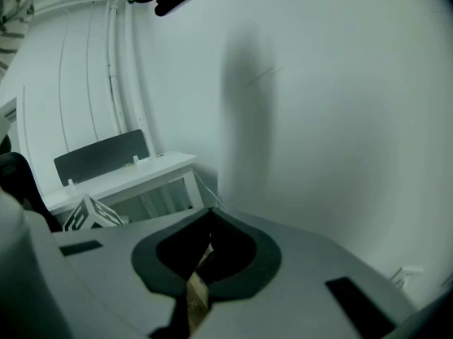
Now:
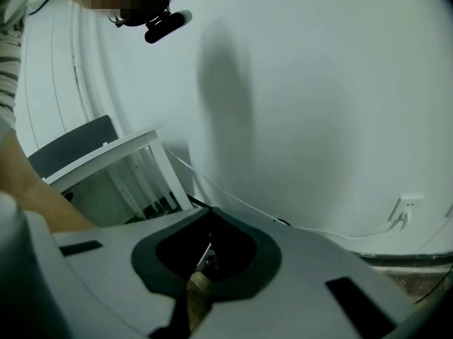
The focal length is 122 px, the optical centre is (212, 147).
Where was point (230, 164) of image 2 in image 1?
[258, 206]
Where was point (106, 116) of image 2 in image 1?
[139, 130]
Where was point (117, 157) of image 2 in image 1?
[151, 186]
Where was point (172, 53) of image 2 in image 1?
[213, 88]
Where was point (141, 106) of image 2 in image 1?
[173, 124]
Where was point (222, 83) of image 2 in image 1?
[265, 137]
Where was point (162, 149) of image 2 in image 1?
[193, 179]
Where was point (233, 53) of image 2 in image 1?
[284, 112]
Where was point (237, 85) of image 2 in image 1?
[281, 144]
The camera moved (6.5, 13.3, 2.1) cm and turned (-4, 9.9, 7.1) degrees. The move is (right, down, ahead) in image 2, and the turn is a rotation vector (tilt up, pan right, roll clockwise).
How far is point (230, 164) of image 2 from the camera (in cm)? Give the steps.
In image 1: (258, 206)
Lens distortion: too large to triangulate
Depth ≈ 52.5 cm
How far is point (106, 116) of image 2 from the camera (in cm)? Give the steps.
In image 1: (139, 130)
Lens distortion: too large to triangulate
Depth ≈ 77.6 cm
